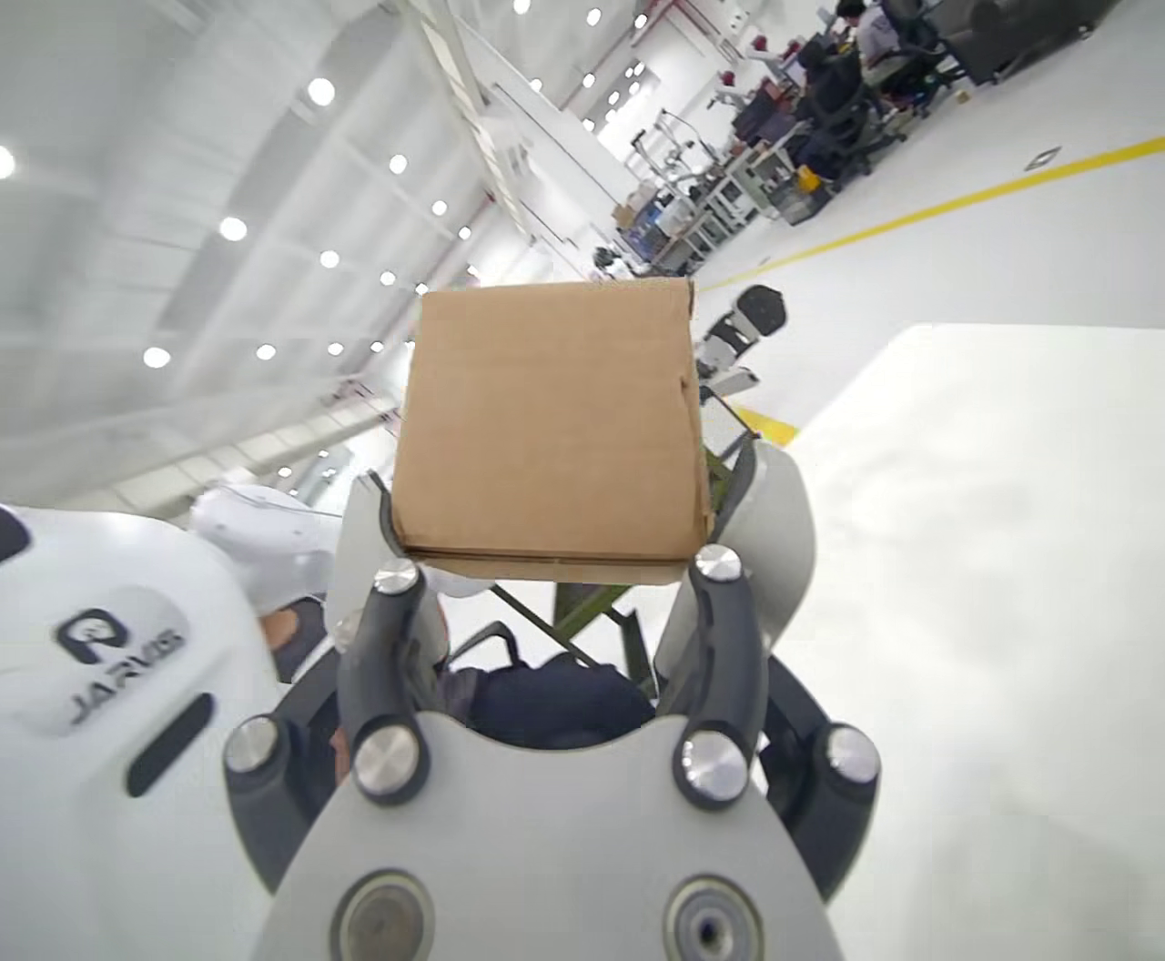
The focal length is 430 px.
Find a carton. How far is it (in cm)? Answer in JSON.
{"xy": [552, 427], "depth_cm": 11.1}
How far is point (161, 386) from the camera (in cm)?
445.9
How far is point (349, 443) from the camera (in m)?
6.720
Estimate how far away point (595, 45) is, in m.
5.378
